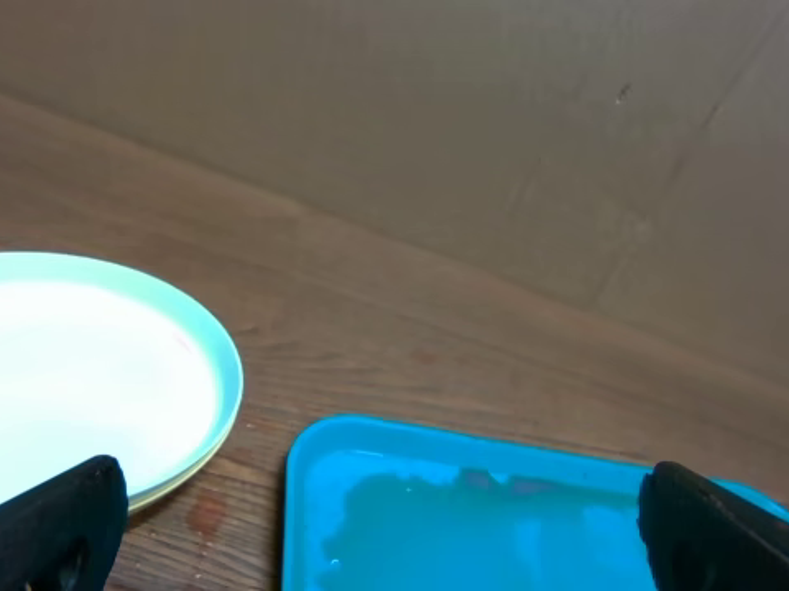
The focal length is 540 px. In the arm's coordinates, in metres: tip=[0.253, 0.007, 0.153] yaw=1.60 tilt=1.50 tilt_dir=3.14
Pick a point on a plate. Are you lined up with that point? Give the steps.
Plate: at (45, 361)
Spot straight below the gripper: below the image
Gap right in the image: about -0.134 m
Gap up in the image: about 0.165 m
Image right, in the arm's axes = (cos(yaw), sin(yaw)) = (cos(1.60), sin(1.60)) = (-0.029, 1.000)
Image up, in the arm's axes = (-sin(yaw), cos(yaw)) = (-1.000, -0.029)
Move = gap right * image right + gap up * image up = -0.134 * (-0.029, 1.000) + 0.165 * (-1.000, -0.029) = (-0.161, -0.139) m
Goal = tip + move = (0.253, 0.007) + (-0.161, -0.139) = (0.092, -0.132) m
Length of the move = sqrt((-0.161)^2 + (-0.139)^2) = 0.213 m
Lined up (within 0.02 m)? 0.213 >= 0.02, so no
